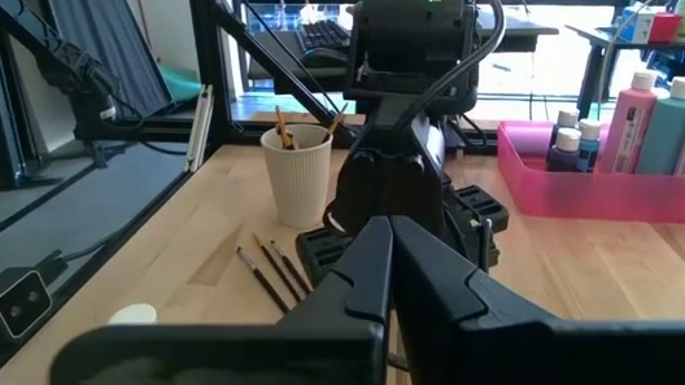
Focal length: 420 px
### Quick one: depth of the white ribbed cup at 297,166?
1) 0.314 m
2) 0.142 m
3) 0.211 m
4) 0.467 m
4

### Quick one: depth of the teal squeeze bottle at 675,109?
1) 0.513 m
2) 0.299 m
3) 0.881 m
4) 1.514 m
1

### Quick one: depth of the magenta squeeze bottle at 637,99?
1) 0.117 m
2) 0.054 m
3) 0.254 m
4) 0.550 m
4

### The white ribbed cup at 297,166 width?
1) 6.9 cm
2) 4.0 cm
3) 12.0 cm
1

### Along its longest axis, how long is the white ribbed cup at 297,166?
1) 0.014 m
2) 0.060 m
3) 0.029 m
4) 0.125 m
4

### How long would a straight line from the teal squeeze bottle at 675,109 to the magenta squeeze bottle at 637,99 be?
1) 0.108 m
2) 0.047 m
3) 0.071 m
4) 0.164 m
2

